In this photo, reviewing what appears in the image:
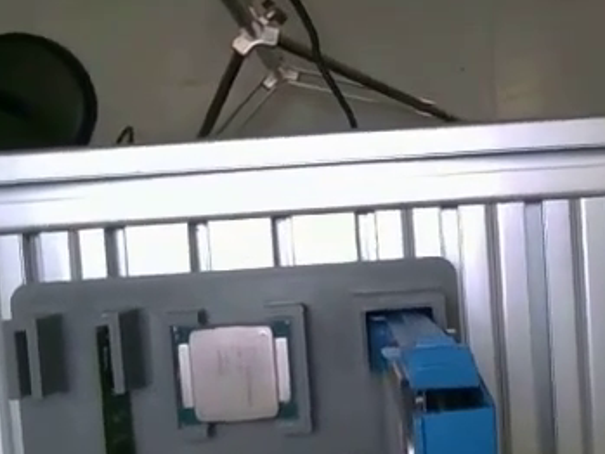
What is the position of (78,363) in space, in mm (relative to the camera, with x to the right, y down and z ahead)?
(-101, 63, 325)

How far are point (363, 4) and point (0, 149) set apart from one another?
64.3cm

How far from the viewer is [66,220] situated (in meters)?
0.341

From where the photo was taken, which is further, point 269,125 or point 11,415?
point 269,125

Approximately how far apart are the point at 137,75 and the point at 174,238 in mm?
945

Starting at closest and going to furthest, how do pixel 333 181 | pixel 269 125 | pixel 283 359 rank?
pixel 283 359 < pixel 333 181 < pixel 269 125

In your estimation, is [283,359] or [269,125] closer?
[283,359]

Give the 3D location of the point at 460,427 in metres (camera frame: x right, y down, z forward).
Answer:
(0.039, 0.049, 0.162)

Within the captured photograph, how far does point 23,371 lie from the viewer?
312 mm

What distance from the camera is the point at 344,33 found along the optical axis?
119.4 centimetres

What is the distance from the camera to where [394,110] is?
1142 millimetres

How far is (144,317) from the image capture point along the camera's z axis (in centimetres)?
32.6

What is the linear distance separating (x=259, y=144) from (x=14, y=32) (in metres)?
1.061

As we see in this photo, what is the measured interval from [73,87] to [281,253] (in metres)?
0.961

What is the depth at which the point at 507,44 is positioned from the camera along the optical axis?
3.827 ft

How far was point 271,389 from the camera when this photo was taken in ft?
1.011

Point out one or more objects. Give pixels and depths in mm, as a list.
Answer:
- upright disk (441, 420): 163 mm

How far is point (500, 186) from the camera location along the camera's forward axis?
323 mm
